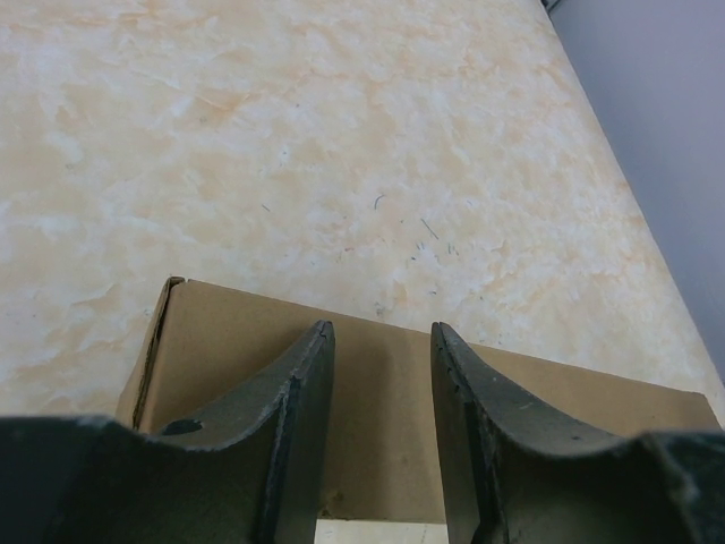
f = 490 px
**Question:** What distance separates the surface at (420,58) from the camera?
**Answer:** ~53.2 cm

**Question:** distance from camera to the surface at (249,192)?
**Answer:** ~37.2 cm

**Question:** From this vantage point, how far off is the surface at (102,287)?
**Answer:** ~30.0 cm

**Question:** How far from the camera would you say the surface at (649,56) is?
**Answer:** ~67.4 cm

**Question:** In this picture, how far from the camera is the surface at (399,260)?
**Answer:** ~41.6 cm

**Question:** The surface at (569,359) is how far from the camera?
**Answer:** ~47.1 cm

